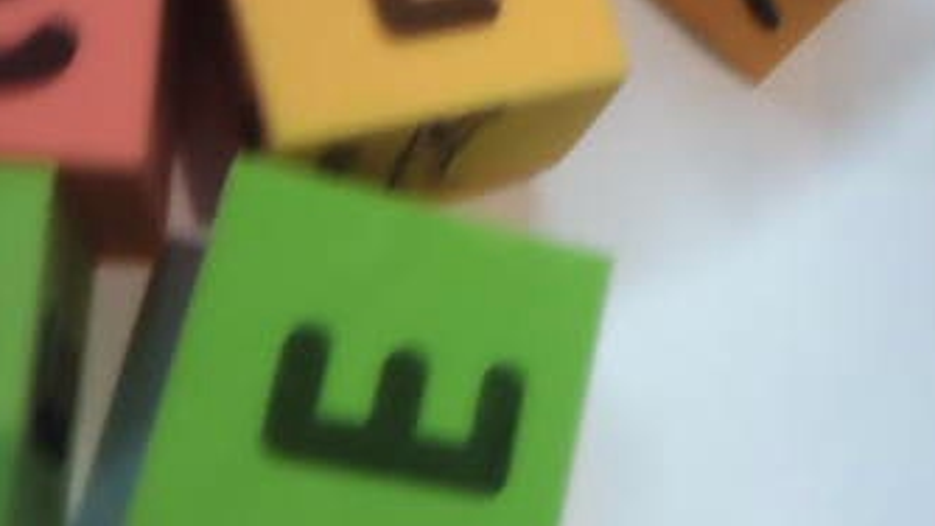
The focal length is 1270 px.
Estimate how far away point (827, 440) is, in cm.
22.7
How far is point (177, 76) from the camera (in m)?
0.196
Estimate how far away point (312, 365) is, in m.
0.155
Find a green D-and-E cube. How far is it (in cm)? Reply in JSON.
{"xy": [359, 451], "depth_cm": 15.5}
